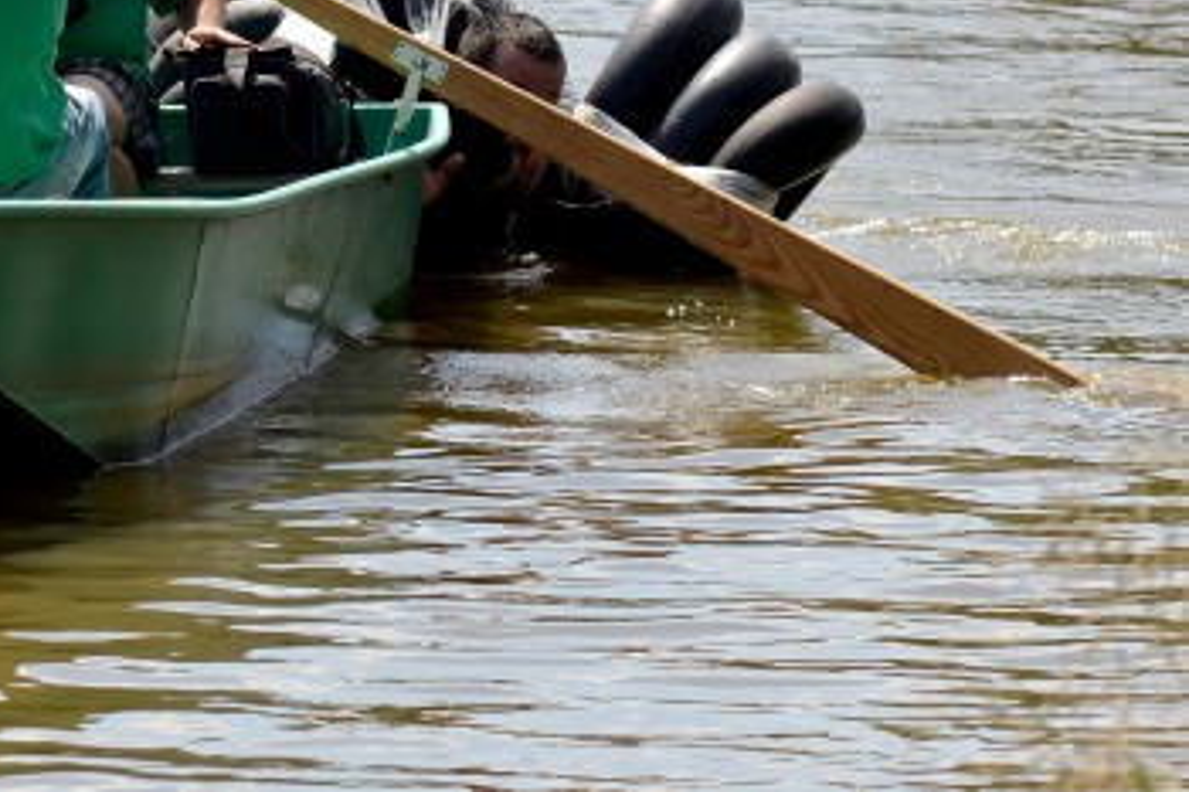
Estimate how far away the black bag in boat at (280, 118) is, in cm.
2028.1
